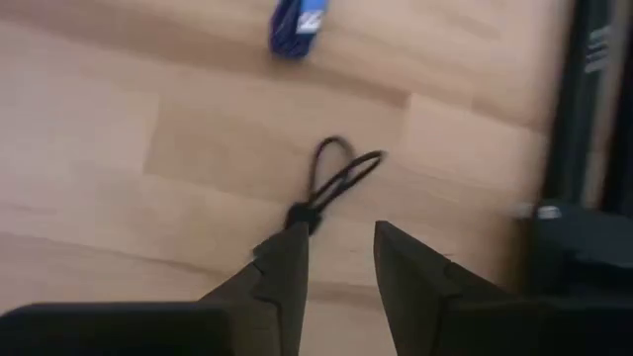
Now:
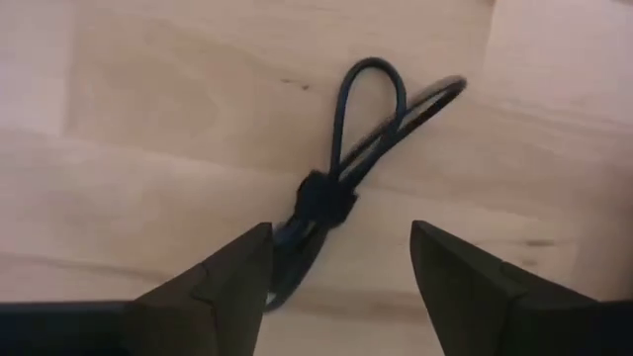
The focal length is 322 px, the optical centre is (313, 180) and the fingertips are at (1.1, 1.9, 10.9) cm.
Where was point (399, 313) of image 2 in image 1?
[352, 300]
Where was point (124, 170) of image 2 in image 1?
[179, 196]
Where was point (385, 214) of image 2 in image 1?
[340, 231]
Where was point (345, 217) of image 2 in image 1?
[314, 231]
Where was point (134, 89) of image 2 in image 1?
[190, 146]
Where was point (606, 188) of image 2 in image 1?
[474, 221]
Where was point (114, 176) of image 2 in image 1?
[172, 199]
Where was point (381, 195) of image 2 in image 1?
[337, 219]
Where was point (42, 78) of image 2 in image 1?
[133, 136]
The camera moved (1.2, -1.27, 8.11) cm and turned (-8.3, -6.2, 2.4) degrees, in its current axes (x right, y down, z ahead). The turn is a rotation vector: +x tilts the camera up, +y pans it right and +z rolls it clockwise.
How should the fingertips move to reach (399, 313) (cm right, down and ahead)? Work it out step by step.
In image 1: (352, 300)
Lens distortion: small
Without the rotation = (352, 300) rotated by (8.3, 6.2, -2.4) degrees = (390, 249)
Disparity in y = 249 - 313 = -64 px
Pixels from centre = 249 - 180 = 69 px
Depth = (focal length * move down - pixels from centre * move ahead) / disparity = (322 * (-1.27) - 69 * 8.11) / (-64) = (-408.94 - 559.59) / (-64) = -968.53 / (-64) = 15.1 cm
Right of the camera = (x - centre x) * depth / focal length = (399 - 313) * 15.1 / 322 = 4.0 cm
Down from the camera = (y - centre y) * depth / focal length = (313 - 180) * 15.1 / 322 = 6.2 cm
Offset = (right, down, depth) - fingertips = (4.0, 6.2, 15.1) - (1.1, 1.9, 10.9) = (2.9, 4.3, 4.2) cm
Between the fingers? no
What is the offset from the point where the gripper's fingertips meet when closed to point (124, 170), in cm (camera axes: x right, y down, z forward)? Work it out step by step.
In image 1: (179, 196)
Lens distortion: small
Without the rotation = (179, 196) rotated by (8.3, 6.2, -2.4) degrees = (218, 154)
Disparity in x = 218 - 124 = 94 px
Pixels from centre = 218 - 313 = -95 px
Depth = (focal length * move right - pixels from centre * move ahead) / disparity = (322 * 1.2 - (-95) * 8.11) / 94 = (386.4 - (-770.45)) / 94 = 1156.85 / 94 = 12.3 cm
Right of the camera = (x - centre x) * depth / focal length = (124 - 313) * 12.3 / 322 = -7.2 cm
Down from the camera = (y - centre y) * depth / focal length = (170 - 180) * 12.3 / 322 = -0.4 cm
Offset = (right, down, depth) - fingertips = (-7.2, -0.4, 12.3) - (1.1, 1.9, 10.9) = (-8.3, -2.3, 1.4) cm
Between the fingers? no
